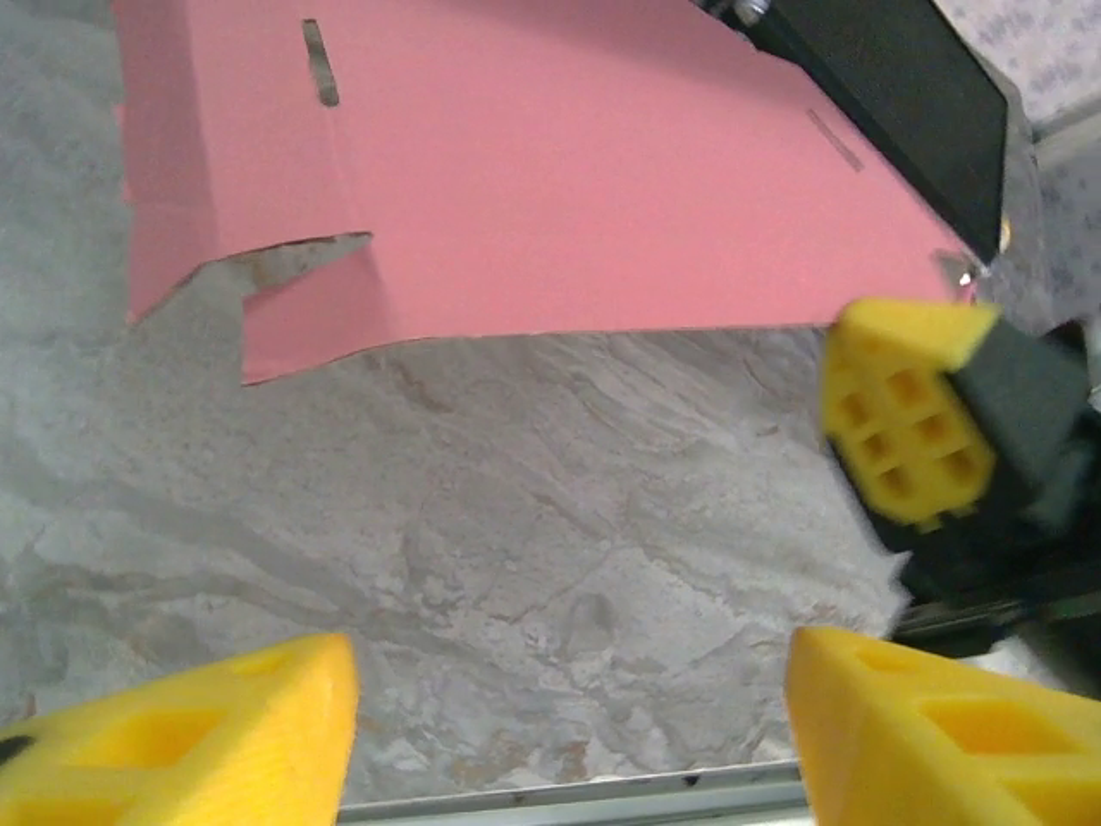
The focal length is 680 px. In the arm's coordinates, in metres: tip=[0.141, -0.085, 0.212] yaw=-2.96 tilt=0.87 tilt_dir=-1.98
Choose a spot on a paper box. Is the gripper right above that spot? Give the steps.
Paper box: pixel (516, 172)
Where the gripper would land: (276, 613)
Offset right in the picture ≈ 0.020 m
Offset up in the picture ≈ 0.115 m
Picture right, in the arm's axes = (cos(yaw), sin(yaw)) = (cos(-2.96), sin(-2.96)) = (-0.984, -0.181)
Picture up, in the arm's axes = (-sin(yaw), cos(yaw)) = (0.181, -0.984)
Move = offset right · picture right + offset up · picture up = 0.020 · (-0.984, -0.181) + 0.115 · (0.181, -0.984) = (0.001, -0.117) m
Target = tip + move = (0.141, -0.085) + (0.001, -0.117) = (0.142, -0.202) m
Distance to move = √(0.001² + (-0.117)²) = 0.117 m
Lined up (within 0.02 m)? 0.117 ≥ 0.02, so no
